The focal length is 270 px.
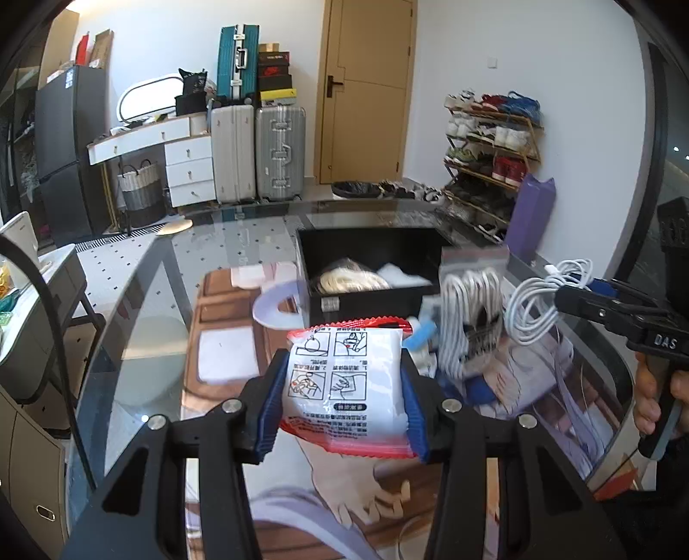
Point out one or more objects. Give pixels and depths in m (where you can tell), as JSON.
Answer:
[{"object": "printed mat", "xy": [224, 310], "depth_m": 0.268}, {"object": "open rectangular black box", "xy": [370, 297], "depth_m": 0.197}, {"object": "glass table", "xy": [129, 345]}]

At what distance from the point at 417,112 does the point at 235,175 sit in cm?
180.7

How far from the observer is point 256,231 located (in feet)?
1.52

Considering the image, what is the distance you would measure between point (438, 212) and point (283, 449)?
651mm

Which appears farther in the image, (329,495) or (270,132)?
(270,132)

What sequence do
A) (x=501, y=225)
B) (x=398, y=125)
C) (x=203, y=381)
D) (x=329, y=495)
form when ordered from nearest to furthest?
(x=329, y=495), (x=203, y=381), (x=501, y=225), (x=398, y=125)

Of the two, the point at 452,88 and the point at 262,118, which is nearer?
the point at 262,118

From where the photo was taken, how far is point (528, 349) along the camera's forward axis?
247 millimetres

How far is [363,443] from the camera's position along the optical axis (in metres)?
0.09

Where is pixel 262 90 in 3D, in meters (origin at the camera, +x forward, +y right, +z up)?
(1.408, -0.566, 1.368)

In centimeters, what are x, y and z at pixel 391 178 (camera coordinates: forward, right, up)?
(259.0, 50.8, 114.0)

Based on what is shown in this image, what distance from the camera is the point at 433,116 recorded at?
6.363 feet

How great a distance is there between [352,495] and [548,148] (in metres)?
1.82

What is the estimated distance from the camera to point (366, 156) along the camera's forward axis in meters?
2.35

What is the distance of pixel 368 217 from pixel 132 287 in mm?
474

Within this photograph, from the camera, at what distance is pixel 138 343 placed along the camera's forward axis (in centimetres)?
21.5

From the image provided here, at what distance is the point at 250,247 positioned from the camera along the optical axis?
407 mm

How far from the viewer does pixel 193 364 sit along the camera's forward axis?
0.675 ft
